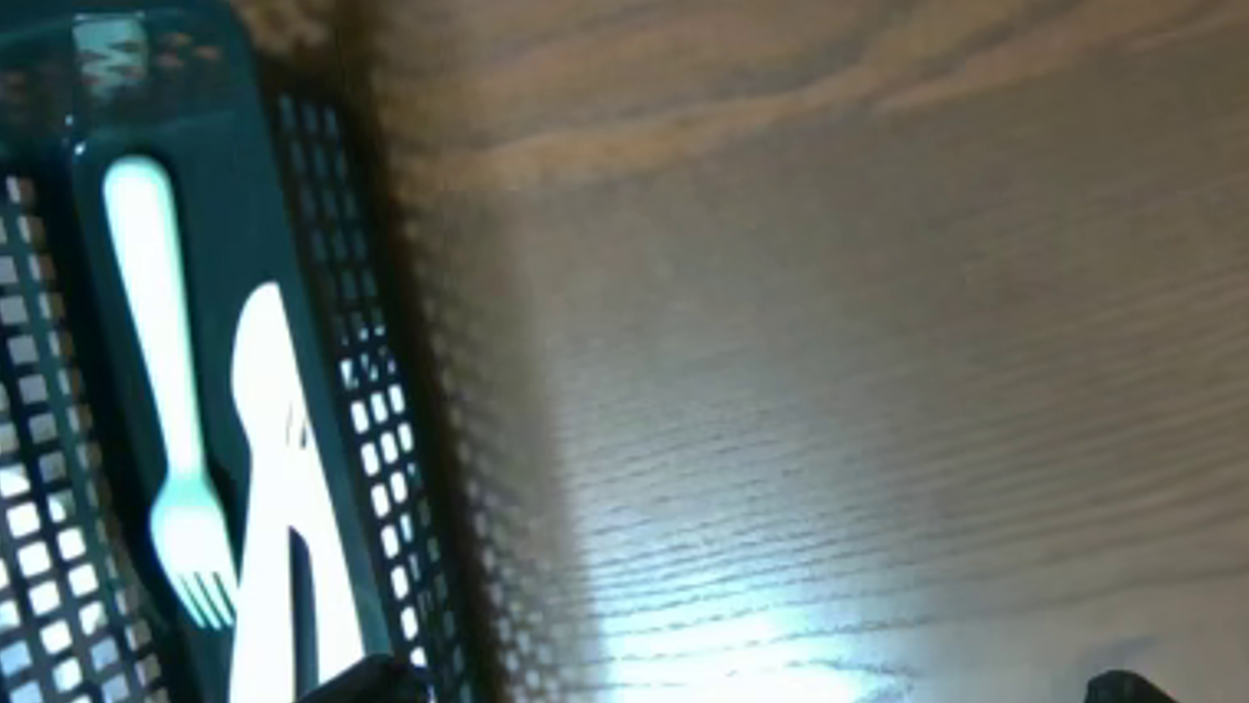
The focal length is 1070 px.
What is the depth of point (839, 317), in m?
0.335
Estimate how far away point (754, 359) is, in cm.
34.0
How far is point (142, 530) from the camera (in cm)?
35.2
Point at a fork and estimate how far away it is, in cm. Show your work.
Position in the image: (188, 530)
Opposite edges: (127, 159), (205, 626)
Size in pixels = √((205 - 127)² + (626 - 159)²) = 473 px
True size ≈ 15.5 cm
Depth = focal length · true size / size in pixels = 1070 · 15.5 / 473 = 35.1 cm
